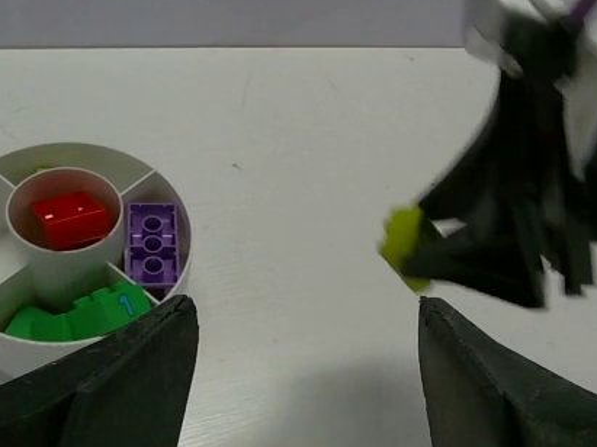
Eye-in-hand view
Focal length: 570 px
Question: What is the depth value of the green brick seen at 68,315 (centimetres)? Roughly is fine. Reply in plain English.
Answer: The distance between the camera and the green brick seen at 68,315 comes out to 33 centimetres.

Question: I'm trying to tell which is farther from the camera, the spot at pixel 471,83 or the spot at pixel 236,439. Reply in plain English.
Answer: Between the spot at pixel 471,83 and the spot at pixel 236,439, the greater distance from the camera belongs to the spot at pixel 471,83.

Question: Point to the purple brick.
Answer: 153,244

